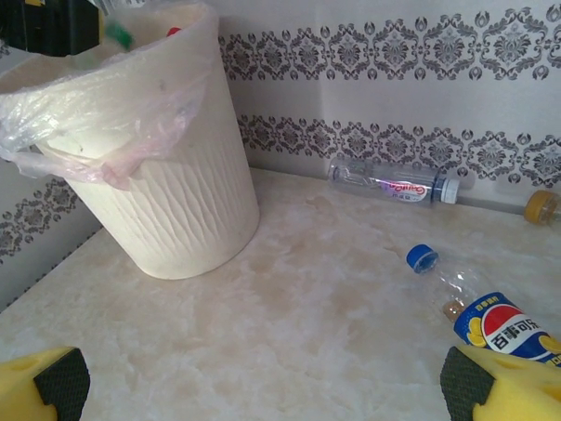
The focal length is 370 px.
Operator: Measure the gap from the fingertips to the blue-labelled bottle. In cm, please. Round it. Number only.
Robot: 30
